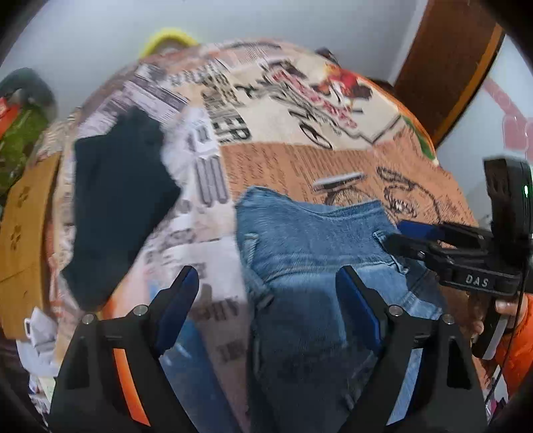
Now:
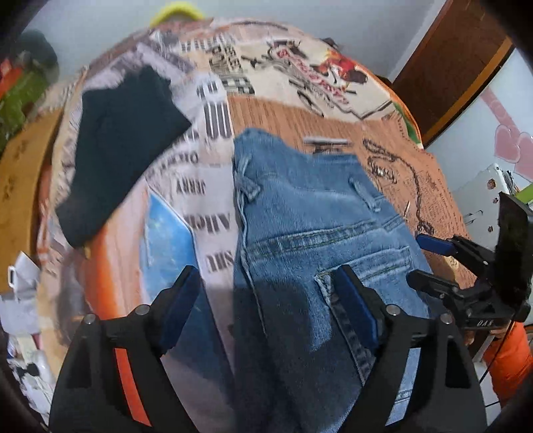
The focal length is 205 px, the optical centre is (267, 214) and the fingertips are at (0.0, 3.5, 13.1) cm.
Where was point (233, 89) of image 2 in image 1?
[226, 135]
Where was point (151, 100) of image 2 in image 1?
[140, 154]
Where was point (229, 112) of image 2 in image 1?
[223, 168]
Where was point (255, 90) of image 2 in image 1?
[251, 133]
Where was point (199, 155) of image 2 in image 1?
[195, 230]
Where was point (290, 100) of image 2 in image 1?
[292, 137]
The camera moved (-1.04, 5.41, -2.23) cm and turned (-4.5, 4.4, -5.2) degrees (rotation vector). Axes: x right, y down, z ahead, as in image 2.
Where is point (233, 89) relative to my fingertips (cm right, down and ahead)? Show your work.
Same point in image 1: (226, 135)
Lens distortion: too large to triangulate
Estimated depth ≈ 24.3 cm
Right of the camera ≈ -4.7 cm
Down from the camera ≈ -17.3 cm
From the fingertips = (right, down, depth) - fingertips = (-4.7, -17.3, 24.3) - (0.0, 3.5, 13.1) = (-4.7, -20.8, 11.2) cm
Between the fingers? no
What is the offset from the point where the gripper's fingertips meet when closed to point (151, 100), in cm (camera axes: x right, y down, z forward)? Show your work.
Same point in image 1: (140, 154)
Lens distortion: too large to triangulate
Estimated depth ≈ 19.5 cm
Right of the camera ≈ -14.3 cm
Down from the camera ≈ -14.2 cm
From the fingertips = (right, down, depth) - fingertips = (-14.3, -14.2, 19.5) - (0.0, 3.5, 13.1) = (-14.3, -17.7, 6.4) cm
Between the fingers? no
